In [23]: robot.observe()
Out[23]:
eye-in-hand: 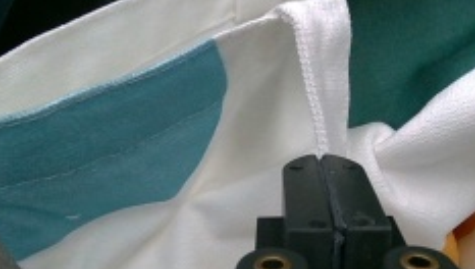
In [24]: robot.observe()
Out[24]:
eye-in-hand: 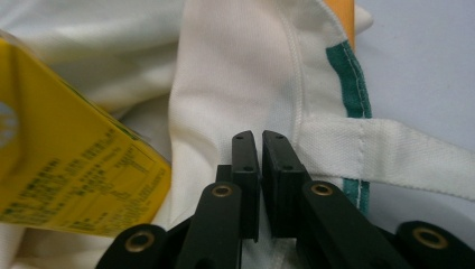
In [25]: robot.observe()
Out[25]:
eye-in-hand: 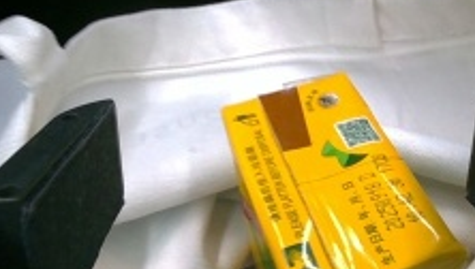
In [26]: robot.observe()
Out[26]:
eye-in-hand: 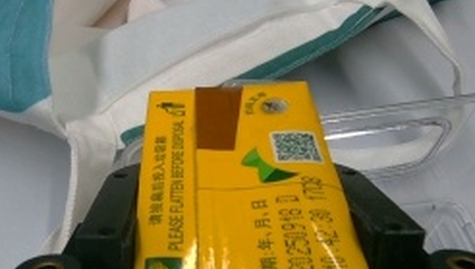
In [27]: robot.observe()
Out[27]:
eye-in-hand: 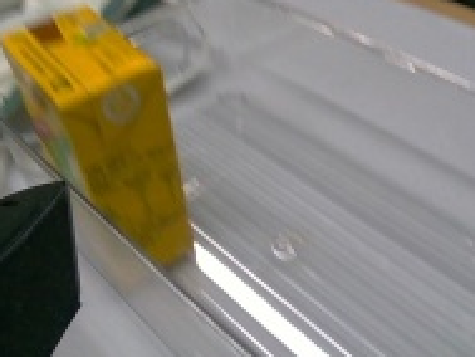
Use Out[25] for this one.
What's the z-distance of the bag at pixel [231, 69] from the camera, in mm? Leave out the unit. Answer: 229
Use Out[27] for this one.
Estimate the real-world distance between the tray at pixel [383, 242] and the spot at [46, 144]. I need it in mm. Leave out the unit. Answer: 171
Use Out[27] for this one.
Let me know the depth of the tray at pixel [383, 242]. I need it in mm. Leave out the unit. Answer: 283
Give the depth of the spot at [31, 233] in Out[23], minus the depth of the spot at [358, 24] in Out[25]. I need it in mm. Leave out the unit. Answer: -47
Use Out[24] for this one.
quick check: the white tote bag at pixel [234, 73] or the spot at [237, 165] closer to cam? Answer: spot at [237, 165]
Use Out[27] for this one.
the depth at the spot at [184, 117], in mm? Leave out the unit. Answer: 369
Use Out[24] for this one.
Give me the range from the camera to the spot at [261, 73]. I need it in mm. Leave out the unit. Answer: 101
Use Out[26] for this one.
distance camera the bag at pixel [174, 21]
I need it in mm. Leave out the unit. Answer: 229
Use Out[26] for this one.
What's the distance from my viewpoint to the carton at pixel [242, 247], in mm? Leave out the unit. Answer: 72
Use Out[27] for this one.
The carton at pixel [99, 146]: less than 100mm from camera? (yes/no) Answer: no
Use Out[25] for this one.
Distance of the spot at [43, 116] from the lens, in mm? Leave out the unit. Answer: 169
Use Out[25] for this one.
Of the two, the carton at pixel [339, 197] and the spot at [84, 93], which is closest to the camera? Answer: carton at pixel [339, 197]
